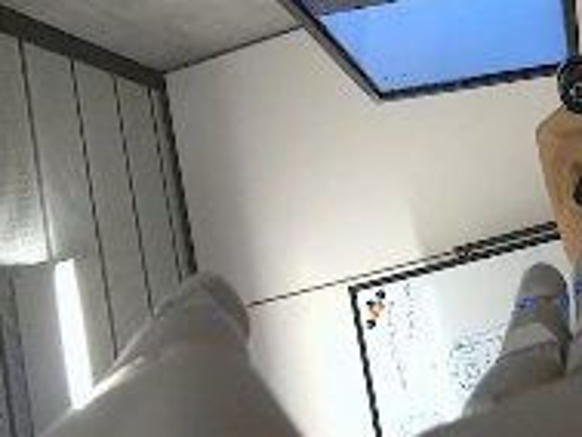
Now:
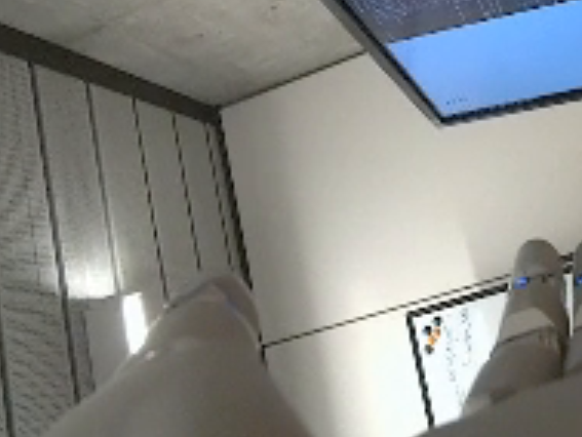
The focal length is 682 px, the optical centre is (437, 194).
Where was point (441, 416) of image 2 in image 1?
[391, 396]
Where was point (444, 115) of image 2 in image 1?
[383, 90]
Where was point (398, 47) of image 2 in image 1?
[332, 20]
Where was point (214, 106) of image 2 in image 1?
[158, 70]
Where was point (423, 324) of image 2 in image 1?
[366, 298]
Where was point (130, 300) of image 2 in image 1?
[63, 269]
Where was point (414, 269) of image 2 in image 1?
[358, 243]
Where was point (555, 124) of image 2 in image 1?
[504, 103]
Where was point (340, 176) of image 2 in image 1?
[287, 148]
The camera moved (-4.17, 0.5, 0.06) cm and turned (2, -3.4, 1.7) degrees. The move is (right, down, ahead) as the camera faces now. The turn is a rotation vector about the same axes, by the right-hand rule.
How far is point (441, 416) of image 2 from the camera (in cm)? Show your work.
Same point in image 1: (391, 396)
Lens distortion: small, but non-square pixels can throw off triangulation
Depth by eye ≈ 206.2 cm
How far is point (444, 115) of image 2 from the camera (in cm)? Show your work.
Same point in image 1: (383, 90)
Lens distortion: small, but non-square pixels can throw off triangulation
Depth by eye ≈ 119.3 cm
